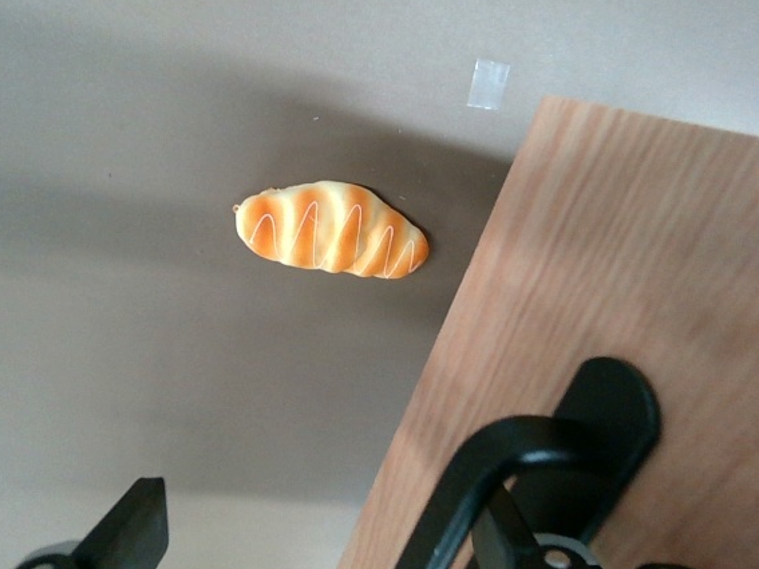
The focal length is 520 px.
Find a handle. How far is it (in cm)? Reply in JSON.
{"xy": [510, 451], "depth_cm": 12.3}
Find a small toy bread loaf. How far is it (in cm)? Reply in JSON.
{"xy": [332, 229], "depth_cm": 33.4}
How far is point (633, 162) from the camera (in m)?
0.14
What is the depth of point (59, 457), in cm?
41.2
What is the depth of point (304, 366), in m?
0.42
